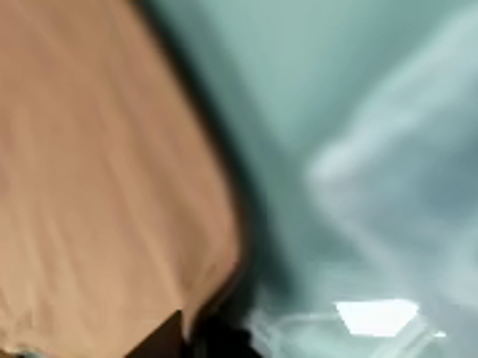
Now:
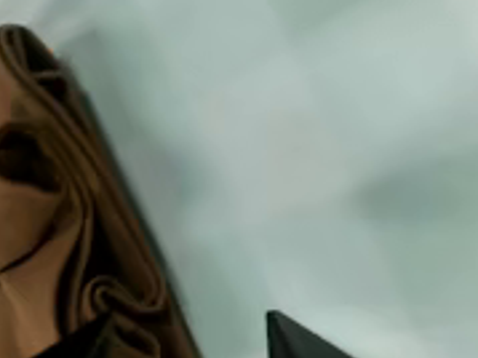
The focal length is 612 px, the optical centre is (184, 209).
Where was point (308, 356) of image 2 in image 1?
on the gripper
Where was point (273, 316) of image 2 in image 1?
on the gripper
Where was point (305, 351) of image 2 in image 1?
on the gripper
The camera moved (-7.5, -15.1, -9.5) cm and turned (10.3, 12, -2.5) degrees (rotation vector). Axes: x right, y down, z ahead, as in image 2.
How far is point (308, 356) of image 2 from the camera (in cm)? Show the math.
Match in image 1: it moves with the camera, so can't triangulate
Depth by eye ≈ 15.7 cm
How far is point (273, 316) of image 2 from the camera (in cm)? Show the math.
Match in image 1: it moves with the camera, so can't triangulate
Depth by eye ≈ 18.8 cm
